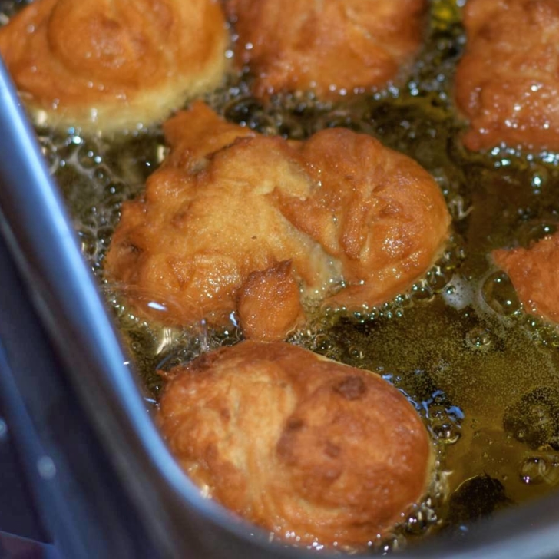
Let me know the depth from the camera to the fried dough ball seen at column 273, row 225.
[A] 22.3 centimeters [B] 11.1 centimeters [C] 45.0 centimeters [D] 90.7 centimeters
[C] 45.0 centimeters
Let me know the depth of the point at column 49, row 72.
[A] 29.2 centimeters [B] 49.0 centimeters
[B] 49.0 centimeters
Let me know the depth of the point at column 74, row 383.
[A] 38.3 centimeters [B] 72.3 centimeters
[A] 38.3 centimeters
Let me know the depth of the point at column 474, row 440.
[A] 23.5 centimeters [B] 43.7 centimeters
[B] 43.7 centimeters
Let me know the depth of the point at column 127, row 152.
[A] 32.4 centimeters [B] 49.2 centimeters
[B] 49.2 centimeters
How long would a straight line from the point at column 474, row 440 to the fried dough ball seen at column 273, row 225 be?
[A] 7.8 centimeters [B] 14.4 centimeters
[A] 7.8 centimeters
